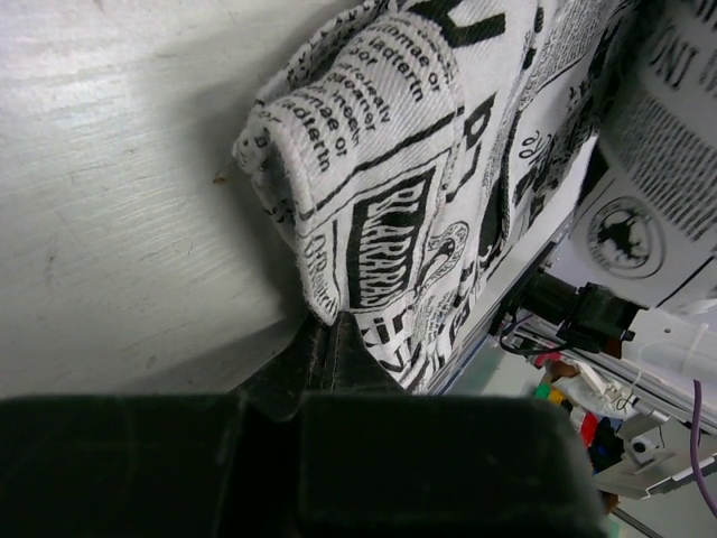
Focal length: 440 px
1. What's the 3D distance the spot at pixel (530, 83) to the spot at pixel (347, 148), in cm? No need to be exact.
11 cm
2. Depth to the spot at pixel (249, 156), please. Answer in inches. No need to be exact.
3 in
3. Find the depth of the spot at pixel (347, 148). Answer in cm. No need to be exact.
8 cm
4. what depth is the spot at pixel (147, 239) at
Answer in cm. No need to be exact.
8 cm
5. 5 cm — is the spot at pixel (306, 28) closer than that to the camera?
No
